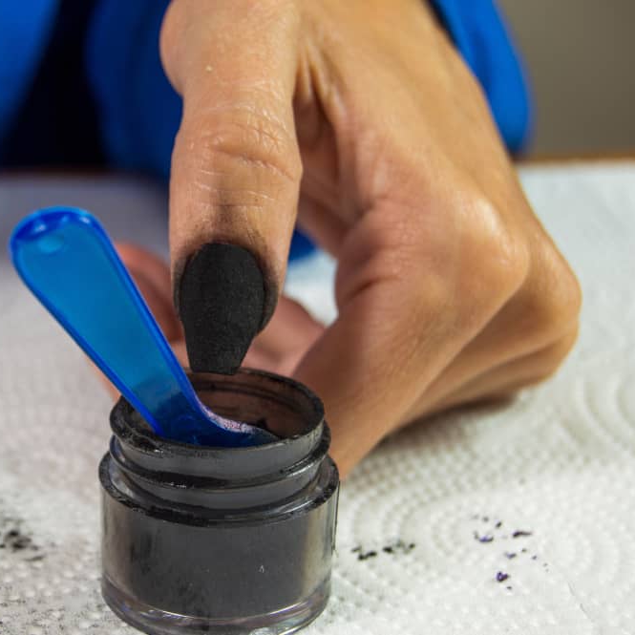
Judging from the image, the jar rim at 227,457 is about 3.0 centimeters long.
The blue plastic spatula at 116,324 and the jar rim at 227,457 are 2.4 centimeters apart.
